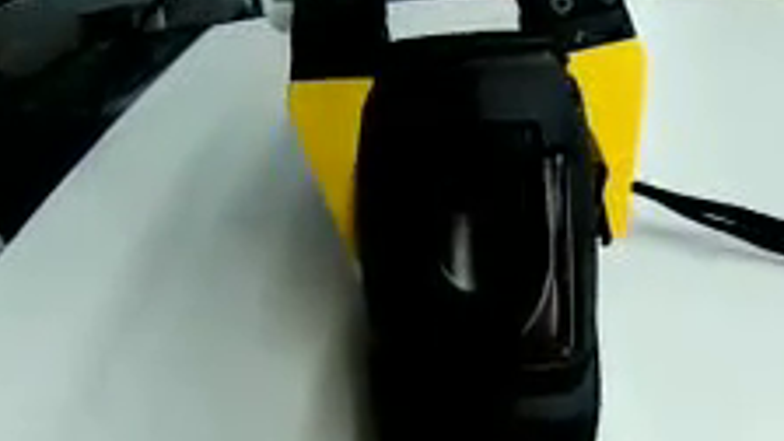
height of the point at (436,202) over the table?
6.6 centimeters
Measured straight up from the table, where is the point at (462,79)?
8.3 centimeters
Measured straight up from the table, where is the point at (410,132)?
7.6 centimeters
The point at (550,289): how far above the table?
5.4 centimeters
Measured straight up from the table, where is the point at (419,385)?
3.6 centimeters
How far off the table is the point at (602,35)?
8.0 centimeters
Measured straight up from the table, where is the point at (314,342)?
0.0 centimeters
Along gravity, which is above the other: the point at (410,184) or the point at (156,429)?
the point at (410,184)
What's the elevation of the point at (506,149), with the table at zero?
7.4 centimeters
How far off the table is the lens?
13.9 centimeters
